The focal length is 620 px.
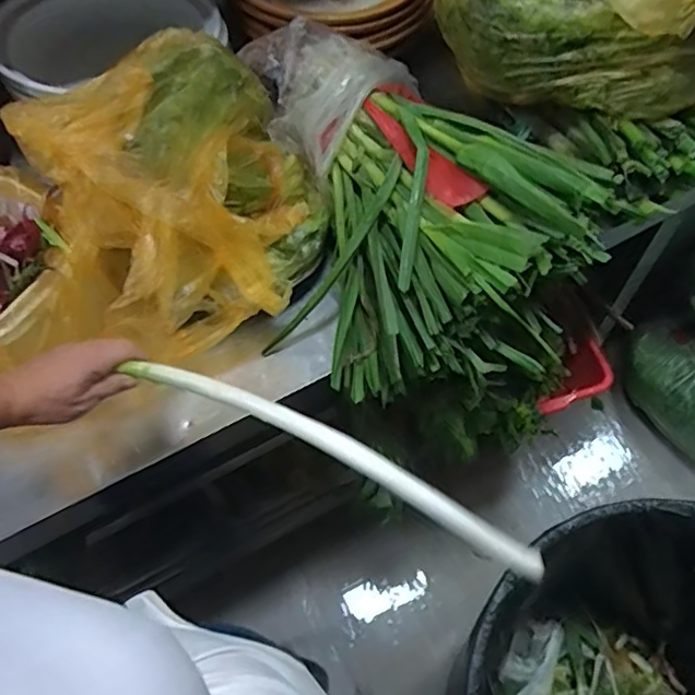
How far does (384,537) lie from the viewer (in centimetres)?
136.4

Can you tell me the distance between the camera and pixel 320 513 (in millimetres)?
1333

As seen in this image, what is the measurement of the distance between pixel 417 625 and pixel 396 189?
41.28 inches

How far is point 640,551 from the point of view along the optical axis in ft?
2.557

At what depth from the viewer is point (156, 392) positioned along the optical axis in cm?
76.5

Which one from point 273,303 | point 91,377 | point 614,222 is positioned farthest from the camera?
point 614,222

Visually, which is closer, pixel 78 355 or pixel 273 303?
pixel 78 355

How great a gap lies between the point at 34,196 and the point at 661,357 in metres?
1.413

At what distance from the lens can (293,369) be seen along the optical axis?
0.775m

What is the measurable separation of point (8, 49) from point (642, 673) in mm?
1413

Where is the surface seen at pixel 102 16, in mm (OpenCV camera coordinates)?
(-380, -513, 998)

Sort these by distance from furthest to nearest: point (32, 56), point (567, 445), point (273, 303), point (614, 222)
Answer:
point (567, 445)
point (32, 56)
point (614, 222)
point (273, 303)

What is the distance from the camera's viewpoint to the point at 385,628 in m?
1.384

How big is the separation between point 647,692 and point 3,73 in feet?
4.426

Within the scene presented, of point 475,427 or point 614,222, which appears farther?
point 475,427

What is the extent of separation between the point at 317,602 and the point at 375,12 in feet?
3.789

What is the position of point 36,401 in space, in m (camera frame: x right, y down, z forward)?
(-0.273, 0.048, 0.554)

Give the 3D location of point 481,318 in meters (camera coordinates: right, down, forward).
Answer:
(0.148, -0.032, 0.679)

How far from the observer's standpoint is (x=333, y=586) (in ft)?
4.518

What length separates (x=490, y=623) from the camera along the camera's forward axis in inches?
26.14

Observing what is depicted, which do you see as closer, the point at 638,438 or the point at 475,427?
the point at 475,427

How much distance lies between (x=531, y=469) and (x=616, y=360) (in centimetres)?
37.7

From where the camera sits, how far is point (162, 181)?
2.116 ft
